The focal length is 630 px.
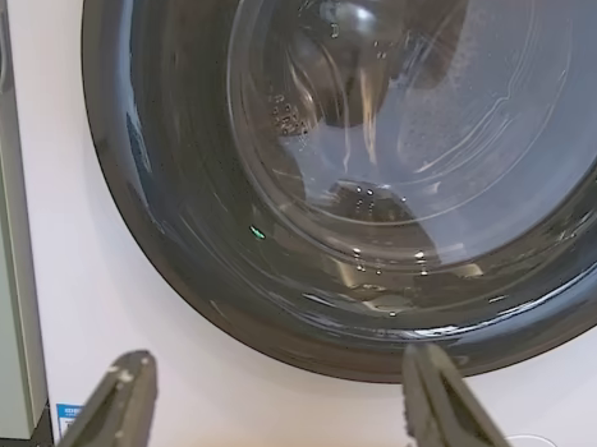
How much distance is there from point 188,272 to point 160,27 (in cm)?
18.2

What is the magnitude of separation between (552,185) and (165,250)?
315mm

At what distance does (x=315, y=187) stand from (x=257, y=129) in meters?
0.068

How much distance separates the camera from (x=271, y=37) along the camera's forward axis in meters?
0.468

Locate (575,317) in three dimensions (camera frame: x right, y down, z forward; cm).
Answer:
(23.5, 8.0, 52.7)

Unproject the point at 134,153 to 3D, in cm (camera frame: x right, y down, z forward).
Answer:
(-11.7, -4.9, 45.6)

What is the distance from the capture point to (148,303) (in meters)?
0.541

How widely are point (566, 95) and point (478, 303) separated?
0.179 metres

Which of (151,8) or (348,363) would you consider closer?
(151,8)

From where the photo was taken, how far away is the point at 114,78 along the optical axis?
431 millimetres

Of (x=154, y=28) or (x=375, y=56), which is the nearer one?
(x=154, y=28)

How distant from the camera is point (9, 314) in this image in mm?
553

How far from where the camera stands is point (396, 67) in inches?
19.33

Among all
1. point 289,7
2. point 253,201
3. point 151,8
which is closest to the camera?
point 151,8

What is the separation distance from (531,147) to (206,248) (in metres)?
0.273

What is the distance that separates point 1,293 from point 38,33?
23.1cm

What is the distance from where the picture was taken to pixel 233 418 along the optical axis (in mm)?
608

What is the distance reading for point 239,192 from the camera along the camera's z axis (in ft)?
1.646

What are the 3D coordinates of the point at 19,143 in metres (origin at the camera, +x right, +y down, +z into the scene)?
(-0.211, -0.060, 0.482)

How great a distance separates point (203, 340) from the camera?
1.842 ft

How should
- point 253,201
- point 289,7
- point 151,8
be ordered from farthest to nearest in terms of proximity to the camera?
1. point 253,201
2. point 289,7
3. point 151,8

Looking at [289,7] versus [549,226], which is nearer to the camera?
[289,7]

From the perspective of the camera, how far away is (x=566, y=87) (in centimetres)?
49.3
